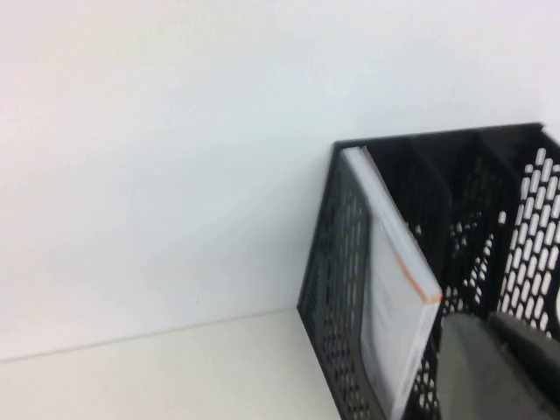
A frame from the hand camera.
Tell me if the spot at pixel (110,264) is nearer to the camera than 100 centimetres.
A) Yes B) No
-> A
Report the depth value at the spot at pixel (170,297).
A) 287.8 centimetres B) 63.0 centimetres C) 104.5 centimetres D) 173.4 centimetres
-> B
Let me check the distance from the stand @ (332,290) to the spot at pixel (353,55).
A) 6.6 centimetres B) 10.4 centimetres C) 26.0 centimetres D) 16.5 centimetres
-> C
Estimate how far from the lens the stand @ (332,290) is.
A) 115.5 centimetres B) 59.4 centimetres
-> B
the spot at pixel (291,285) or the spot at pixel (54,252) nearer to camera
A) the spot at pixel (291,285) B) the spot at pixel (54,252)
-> B
